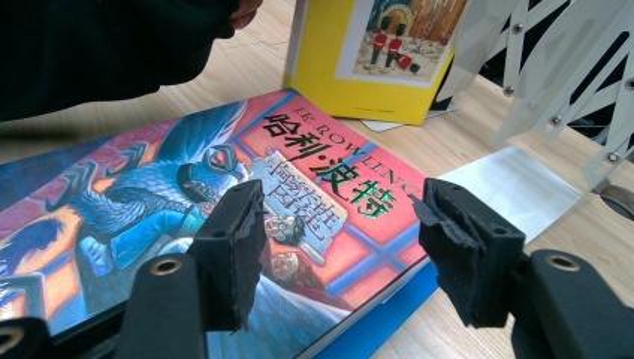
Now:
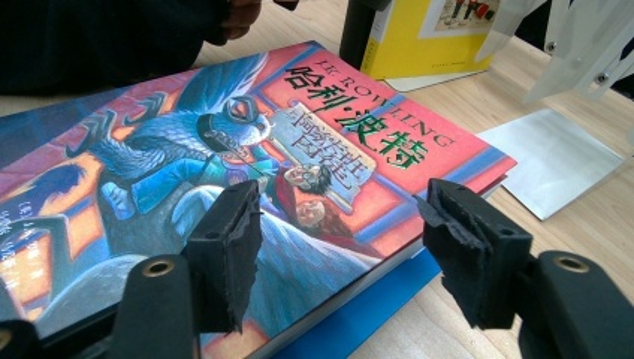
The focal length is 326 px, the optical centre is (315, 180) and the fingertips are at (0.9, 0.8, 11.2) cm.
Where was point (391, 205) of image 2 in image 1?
[360, 256]
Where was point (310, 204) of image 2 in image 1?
[284, 255]
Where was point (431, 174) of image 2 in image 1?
[398, 224]
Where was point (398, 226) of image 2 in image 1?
[366, 278]
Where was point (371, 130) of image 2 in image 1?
[344, 180]
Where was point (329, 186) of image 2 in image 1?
[303, 237]
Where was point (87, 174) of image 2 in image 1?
[66, 229]
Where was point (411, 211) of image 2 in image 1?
[380, 262]
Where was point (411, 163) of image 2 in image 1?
[381, 213]
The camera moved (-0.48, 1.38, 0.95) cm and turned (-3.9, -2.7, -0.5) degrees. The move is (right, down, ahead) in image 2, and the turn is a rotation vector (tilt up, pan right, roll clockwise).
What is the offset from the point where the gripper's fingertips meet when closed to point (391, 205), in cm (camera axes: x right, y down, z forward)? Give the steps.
Same point in image 1: (360, 256)
Lens distortion: small
Without the rotation = (360, 256) rotated by (3.9, 2.7, 0.5) degrees = (374, 234)
Parallax in y = 234 - 205 = 29 px
Pixels from centre = 234 - 180 = 54 px
Depth = (focal length * move down - pixels from centre * move ahead) / parallax = (326 * 1.38 - 54 * 0.95) / 29 = (449.88 - 51.3) / 29 = 398.58 / 29 = 13.7 cm
Right of the camera = (x - centre x) * depth / focal length = (391 - 315) * 13.7 / 326 = 3.2 cm
Down from the camera = (y - centre y) * depth / focal length = (205 - 180) * 13.7 / 326 = 1.1 cm
From the fingertips = (right, down, depth) - fingertips = (3.2, 1.1, 13.7) - (0.9, 0.8, 11.2) = (2.3, 0.3, 2.5) cm
Between the fingers? no
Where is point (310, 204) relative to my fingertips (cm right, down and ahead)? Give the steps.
Same point in image 1: (284, 255)
Lens distortion: small
Without the rotation = (284, 255) rotated by (3.9, 2.7, 0.5) degrees = (299, 232)
Parallax in y = 232 - 204 = 28 px
Pixels from centre = 232 - 180 = 52 px
Depth = (focal length * move down - pixels from centre * move ahead) / parallax = (326 * 1.38 - 52 * 0.95) / 28 = (449.88 - 49.4) / 28 = 400.48 / 28 = 14.3 cm
Right of the camera = (x - centre x) * depth / focal length = (310 - 315) * 14.3 / 326 = -0.2 cm
Down from the camera = (y - centre y) * depth / focal length = (204 - 180) * 14.3 / 326 = 1.1 cm
From the fingertips = (right, down, depth) - fingertips = (-0.2, 1.1, 14.3) - (0.9, 0.8, 11.2) = (-1.1, 0.3, 3.1) cm
Between the fingers? no
